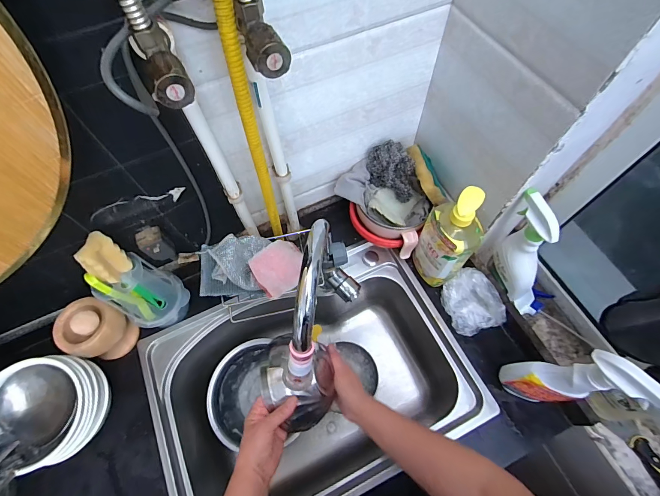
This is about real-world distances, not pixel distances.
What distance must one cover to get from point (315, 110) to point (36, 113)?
0.347 m

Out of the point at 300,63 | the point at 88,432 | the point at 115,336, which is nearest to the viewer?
the point at 300,63

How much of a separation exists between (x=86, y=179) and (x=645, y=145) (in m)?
0.746

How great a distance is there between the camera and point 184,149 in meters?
0.477

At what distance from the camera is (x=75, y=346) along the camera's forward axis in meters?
0.591

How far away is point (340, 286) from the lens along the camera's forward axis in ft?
2.119

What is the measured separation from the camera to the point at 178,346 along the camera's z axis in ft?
2.270

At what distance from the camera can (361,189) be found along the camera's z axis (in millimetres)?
665

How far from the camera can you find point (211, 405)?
2.368 ft

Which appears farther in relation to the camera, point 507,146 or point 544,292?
point 544,292

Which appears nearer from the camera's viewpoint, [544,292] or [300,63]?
[300,63]

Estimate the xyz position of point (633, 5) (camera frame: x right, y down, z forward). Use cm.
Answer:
(26.9, -21.4, 29.5)

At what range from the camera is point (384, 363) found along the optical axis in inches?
31.98

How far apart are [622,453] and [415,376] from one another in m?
0.369

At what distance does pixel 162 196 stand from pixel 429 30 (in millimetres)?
490

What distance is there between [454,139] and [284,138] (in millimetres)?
300

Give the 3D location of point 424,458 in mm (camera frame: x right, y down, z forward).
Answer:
(119, 265, 420)

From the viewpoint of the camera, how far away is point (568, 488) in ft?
2.459

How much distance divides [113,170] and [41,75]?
0.657 ft

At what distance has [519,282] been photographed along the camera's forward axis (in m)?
0.604

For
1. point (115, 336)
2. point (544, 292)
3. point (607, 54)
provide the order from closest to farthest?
point (607, 54) < point (115, 336) < point (544, 292)

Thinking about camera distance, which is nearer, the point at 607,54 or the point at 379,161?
the point at 607,54

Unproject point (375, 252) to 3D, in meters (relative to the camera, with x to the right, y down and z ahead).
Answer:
(0.103, 0.009, 0.755)
